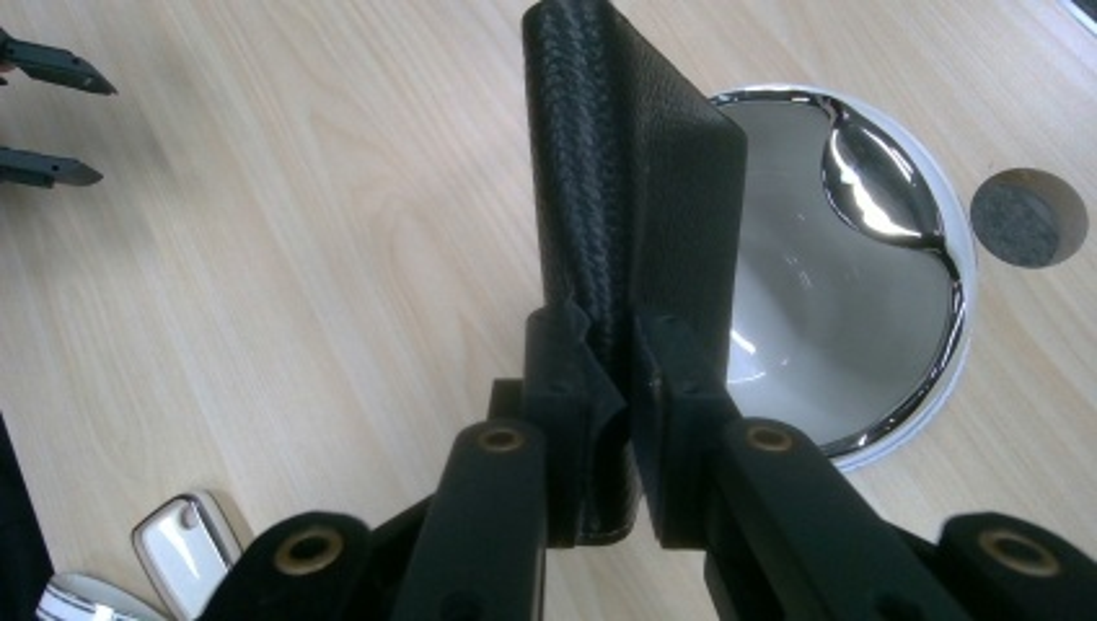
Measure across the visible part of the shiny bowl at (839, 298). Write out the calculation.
True size ≈ 11.3 cm
Opposite edges: (839, 97), (859, 464)
Apparent size = √((859 − 839)² + (464 − 97)²) = 368 px
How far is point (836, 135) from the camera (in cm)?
16.8
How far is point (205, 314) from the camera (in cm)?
31.0
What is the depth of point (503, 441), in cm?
7.1
